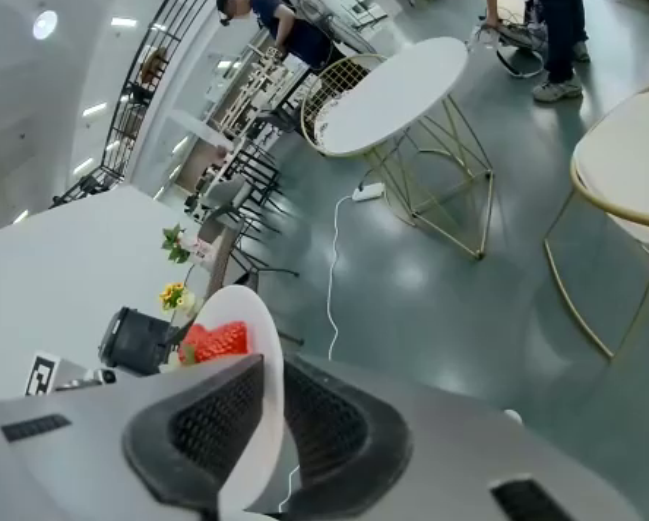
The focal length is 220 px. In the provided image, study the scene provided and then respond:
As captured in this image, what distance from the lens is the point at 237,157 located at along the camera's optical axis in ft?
8.370

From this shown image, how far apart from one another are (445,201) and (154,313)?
3.063 meters

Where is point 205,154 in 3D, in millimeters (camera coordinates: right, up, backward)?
(-2974, 2773, -4754)

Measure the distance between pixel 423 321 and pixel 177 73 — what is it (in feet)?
19.426

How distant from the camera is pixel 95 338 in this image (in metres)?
1.497

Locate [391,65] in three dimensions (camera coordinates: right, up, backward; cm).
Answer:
(25.0, 62.8, -58.4)

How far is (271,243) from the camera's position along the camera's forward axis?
2.185 m

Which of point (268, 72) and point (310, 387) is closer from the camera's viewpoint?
point (310, 387)

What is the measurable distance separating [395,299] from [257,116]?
7.335ft

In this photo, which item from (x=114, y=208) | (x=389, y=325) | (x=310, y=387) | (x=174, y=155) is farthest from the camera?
(x=174, y=155)

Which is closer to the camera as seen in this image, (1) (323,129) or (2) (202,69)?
(1) (323,129)

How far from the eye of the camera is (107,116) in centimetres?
308.5

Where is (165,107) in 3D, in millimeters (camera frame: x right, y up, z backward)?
(-3429, 3535, -3509)

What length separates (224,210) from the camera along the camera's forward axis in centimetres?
205.0

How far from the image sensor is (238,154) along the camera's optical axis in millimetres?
2541

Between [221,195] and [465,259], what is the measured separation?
7.094ft

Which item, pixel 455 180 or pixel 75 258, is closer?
pixel 455 180

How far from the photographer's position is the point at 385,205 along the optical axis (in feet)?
4.343

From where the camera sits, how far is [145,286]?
2.267 m

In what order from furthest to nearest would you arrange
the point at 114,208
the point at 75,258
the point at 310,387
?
1. the point at 114,208
2. the point at 75,258
3. the point at 310,387

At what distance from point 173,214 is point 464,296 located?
13.791ft

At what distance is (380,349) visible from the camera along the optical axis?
37.38 inches

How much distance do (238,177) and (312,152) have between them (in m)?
0.979
